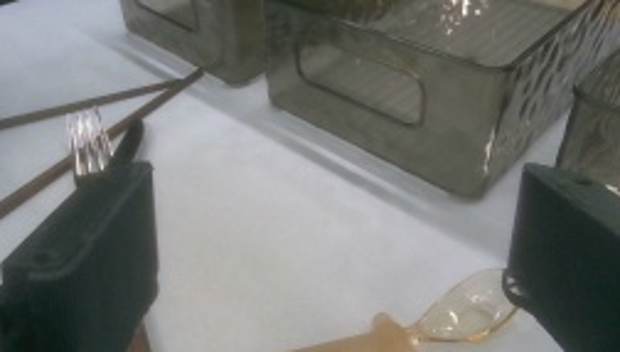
Q: How distant is the surface at <166, 52> from the surface at <82, 124>? In cm, please. Format: JSON
A: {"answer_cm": 10.3}
Q: Depth-wise, which is further back, the surface at <311, 208> or the surface at <286, 116>? Format: JSON
A: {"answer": "surface at <286, 116>"}
Q: what depth is the surface at <82, 124> at
In cm, please. Format: JSON
A: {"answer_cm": 33.4}
Q: Estimate the camera's range to the surface at <232, 279>. In cm, please. Format: JSON
A: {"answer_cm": 24.1}
